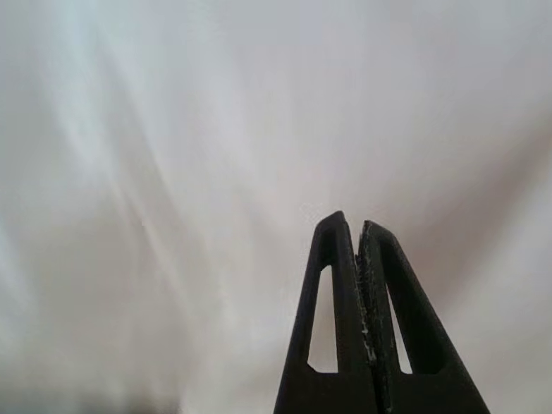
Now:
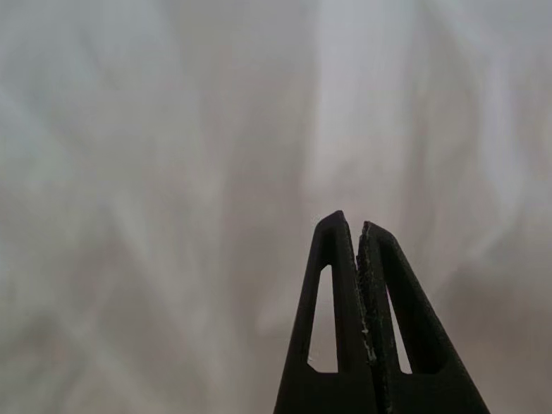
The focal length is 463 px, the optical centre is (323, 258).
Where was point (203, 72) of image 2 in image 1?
out of view
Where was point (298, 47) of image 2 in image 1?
out of view
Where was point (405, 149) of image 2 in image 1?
[78, 42]
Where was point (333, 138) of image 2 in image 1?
[41, 52]
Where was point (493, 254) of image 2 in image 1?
[151, 107]
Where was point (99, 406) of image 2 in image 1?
out of view
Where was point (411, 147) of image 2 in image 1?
[82, 38]
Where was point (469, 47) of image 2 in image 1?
out of view
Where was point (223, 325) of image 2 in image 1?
out of view
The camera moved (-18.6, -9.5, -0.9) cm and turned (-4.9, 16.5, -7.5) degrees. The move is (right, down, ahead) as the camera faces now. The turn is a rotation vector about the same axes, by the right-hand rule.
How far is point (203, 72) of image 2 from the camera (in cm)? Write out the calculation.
Same point in image 1: out of view, so can't triangulate
Estimated depth ≈ 16.1 cm
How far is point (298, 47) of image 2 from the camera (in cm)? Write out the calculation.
Same point in image 1: out of view, so can't triangulate
Estimated depth ≈ 17.5 cm
